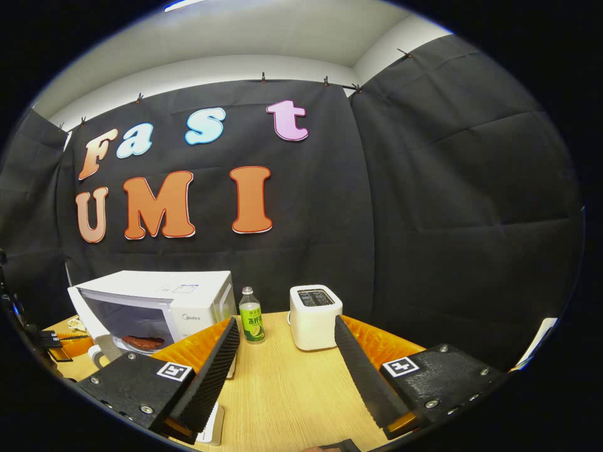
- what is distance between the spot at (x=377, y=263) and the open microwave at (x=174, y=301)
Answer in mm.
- 822 mm
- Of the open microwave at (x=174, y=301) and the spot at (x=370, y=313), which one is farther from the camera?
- The spot at (x=370, y=313)
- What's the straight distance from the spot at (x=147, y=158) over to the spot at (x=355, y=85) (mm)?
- 1265 mm
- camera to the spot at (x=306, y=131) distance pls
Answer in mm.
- 846 mm
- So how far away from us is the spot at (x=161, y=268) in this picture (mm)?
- 674 mm
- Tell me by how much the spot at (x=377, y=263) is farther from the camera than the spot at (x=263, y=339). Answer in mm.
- 366 mm
